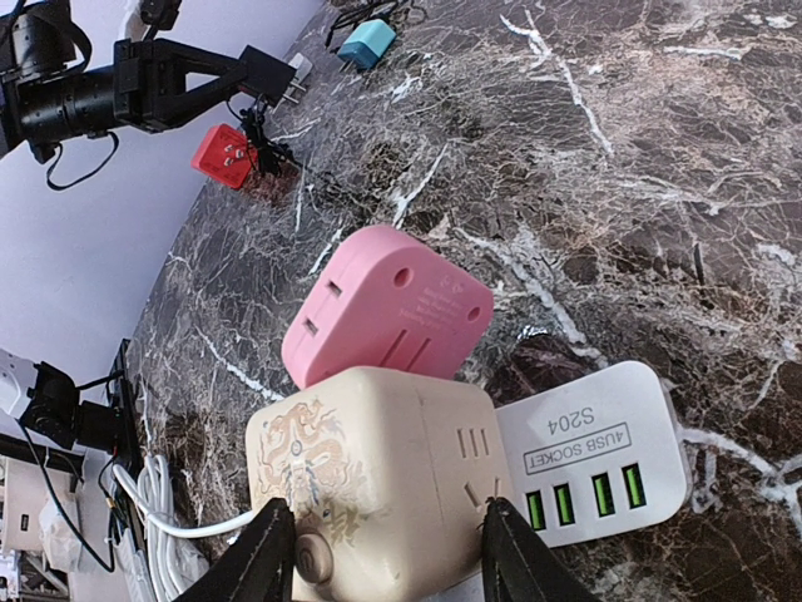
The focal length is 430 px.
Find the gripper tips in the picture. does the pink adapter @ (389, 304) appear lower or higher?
In the picture, the pink adapter @ (389, 304) appears higher than the gripper tips.
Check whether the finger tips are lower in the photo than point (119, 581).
No.
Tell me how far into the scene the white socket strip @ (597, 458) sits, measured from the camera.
The depth is 109 mm.
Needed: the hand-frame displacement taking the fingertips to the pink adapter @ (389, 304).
Estimate: 1 mm to the left, 35 mm up and 46 mm forward.
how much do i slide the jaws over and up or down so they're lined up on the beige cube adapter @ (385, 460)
1 mm to the left and 20 mm up, then it's aligned.
